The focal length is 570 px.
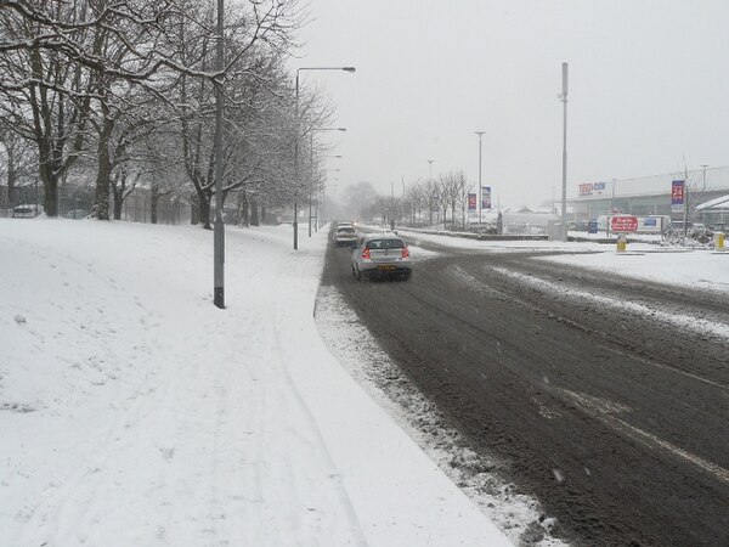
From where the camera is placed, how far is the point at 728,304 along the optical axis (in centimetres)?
1273

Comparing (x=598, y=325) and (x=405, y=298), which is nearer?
(x=598, y=325)

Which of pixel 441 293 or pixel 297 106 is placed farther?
pixel 297 106

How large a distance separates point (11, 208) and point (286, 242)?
15.7 meters

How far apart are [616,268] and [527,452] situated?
18608mm

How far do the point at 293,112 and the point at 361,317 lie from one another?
20970mm

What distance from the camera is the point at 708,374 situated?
700 centimetres

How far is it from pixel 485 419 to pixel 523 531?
2.02 m

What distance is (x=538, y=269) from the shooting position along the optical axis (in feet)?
69.9

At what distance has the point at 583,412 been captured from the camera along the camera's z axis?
5754 millimetres

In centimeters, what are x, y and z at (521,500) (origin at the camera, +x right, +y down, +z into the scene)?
(111, 160, 401)

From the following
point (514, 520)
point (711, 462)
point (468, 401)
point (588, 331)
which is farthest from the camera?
point (588, 331)

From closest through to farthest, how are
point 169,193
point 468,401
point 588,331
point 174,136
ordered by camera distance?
point 468,401
point 588,331
point 174,136
point 169,193

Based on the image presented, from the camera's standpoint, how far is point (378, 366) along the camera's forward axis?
7746 mm

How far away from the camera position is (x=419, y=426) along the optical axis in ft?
18.0

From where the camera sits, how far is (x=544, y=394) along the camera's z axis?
6359mm

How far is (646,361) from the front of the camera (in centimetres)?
772

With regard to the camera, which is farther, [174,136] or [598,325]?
[174,136]

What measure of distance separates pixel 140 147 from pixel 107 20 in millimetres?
14974

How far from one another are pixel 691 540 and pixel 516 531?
1.03 meters

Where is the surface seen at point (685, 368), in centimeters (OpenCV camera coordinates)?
(413, 123, 730)

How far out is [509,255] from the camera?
94.1 feet

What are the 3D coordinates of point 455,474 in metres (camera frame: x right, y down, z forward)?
(0.71, 1.57, 4.44)
